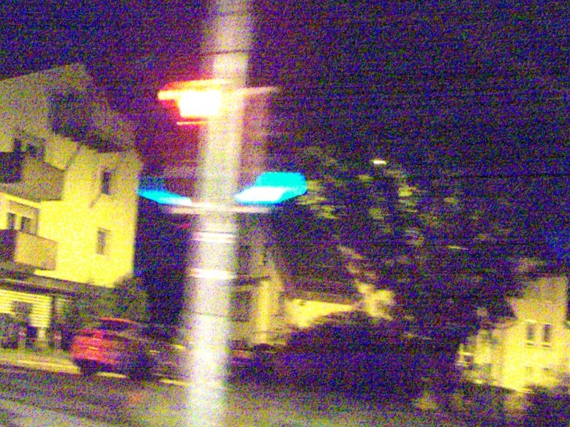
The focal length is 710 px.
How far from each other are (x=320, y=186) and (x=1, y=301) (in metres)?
13.0

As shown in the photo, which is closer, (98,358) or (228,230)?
(228,230)

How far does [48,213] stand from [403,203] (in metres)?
14.4

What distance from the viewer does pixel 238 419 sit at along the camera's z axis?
30.6 feet

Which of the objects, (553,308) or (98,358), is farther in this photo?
(553,308)

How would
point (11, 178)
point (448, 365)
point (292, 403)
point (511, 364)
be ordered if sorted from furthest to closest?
point (511, 364) > point (11, 178) > point (448, 365) > point (292, 403)

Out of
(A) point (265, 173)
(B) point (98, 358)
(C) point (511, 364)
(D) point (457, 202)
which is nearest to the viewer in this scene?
(A) point (265, 173)

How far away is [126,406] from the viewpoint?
10.0 meters

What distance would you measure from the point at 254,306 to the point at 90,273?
1165cm

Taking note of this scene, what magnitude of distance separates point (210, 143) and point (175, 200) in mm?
594

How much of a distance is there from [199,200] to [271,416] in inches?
228

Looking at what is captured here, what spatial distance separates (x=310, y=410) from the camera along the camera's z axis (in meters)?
10.8

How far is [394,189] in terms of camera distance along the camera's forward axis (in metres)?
19.0

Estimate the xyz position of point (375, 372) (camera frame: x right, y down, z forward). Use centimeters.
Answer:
(203, 347, 1639)

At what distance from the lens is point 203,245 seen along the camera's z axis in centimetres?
530

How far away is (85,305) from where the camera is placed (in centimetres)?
2538

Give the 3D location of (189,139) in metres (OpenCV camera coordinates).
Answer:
(-0.70, -0.51, 5.18)

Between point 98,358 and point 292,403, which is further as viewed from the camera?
point 98,358

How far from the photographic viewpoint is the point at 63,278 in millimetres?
28436

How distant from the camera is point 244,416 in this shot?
10.0 metres

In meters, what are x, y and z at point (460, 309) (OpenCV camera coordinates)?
(4.36, 2.39, 18.98)

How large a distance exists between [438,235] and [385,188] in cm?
174

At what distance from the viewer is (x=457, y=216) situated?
71.0ft
